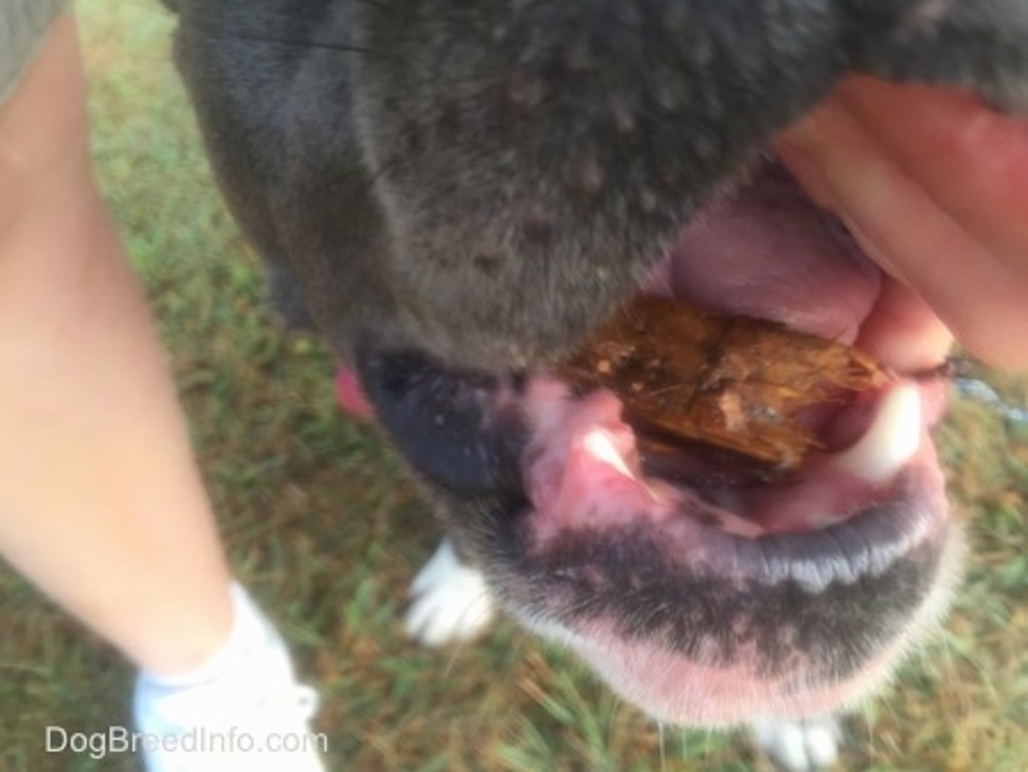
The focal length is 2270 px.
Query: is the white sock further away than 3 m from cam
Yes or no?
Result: No
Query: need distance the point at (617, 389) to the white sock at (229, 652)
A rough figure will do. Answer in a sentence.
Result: It's about 0.5 m.
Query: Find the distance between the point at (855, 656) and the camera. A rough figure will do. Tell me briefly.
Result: 1.1 m.
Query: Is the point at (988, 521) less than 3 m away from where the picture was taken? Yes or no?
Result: Yes
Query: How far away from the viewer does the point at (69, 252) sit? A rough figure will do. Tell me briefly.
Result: 1.3 m.
